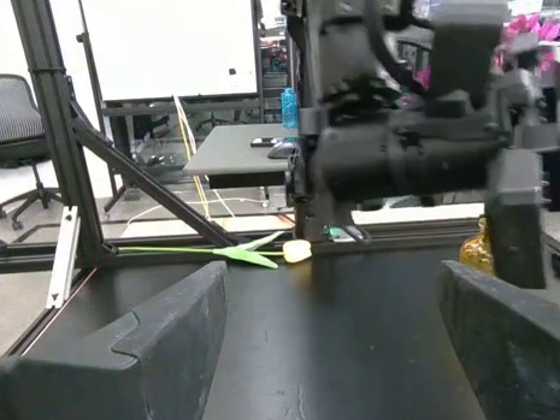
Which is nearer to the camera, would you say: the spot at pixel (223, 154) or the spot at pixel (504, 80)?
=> spot at pixel (504, 80)
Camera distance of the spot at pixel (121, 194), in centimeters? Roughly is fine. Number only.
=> 341
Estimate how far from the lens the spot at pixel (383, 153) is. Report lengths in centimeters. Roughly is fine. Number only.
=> 22
